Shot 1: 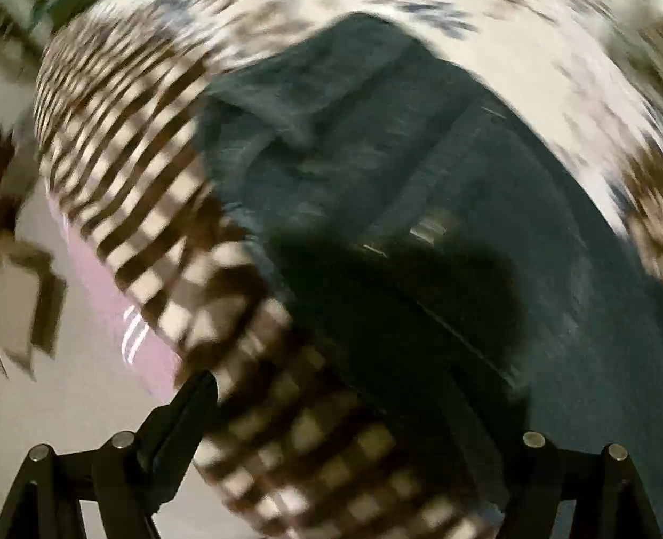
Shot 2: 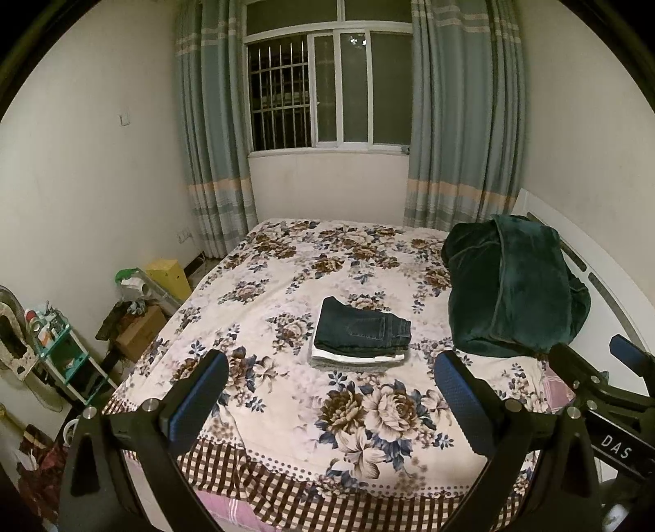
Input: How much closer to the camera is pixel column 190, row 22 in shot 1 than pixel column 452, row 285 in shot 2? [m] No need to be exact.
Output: 0.83 m.
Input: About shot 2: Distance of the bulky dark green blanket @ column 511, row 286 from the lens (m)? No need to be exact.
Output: 0.80 m.
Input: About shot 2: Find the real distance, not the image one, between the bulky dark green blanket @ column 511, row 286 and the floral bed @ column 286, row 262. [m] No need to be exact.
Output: 1.14 m.
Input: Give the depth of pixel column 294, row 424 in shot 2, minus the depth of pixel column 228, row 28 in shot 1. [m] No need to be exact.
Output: 0.44 m.
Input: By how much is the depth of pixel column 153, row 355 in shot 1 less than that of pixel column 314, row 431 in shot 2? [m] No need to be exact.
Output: 0.46 m.
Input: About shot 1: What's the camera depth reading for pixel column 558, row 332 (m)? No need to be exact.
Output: 0.15 m.
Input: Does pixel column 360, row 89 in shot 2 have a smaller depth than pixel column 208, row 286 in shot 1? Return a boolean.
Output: False
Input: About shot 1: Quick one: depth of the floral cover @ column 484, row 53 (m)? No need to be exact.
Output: 0.20 m.
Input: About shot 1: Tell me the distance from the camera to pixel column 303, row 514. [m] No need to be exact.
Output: 0.14 m.
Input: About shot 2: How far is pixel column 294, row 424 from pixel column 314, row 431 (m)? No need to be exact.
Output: 0.06 m.
